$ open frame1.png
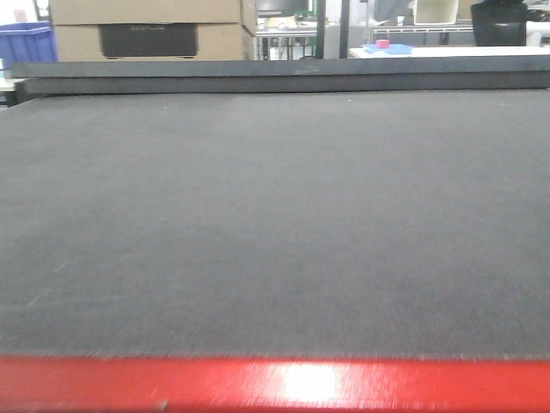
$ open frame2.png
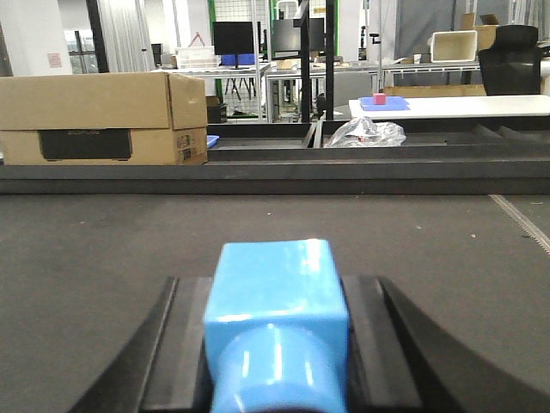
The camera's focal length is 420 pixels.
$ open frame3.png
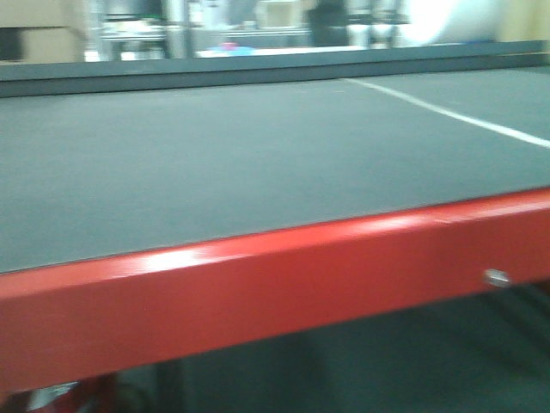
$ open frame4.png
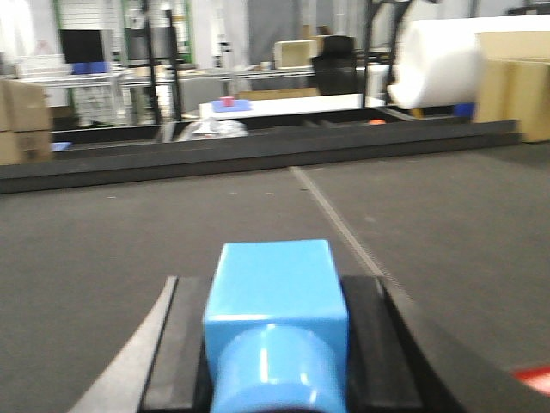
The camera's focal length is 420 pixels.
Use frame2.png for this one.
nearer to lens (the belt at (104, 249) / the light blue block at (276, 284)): The light blue block.
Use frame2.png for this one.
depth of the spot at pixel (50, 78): 1.007 m.
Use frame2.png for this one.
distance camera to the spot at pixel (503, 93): 2.563 m.
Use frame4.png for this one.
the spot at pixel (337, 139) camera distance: 1.216 m.
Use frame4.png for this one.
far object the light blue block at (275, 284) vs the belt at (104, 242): The belt.
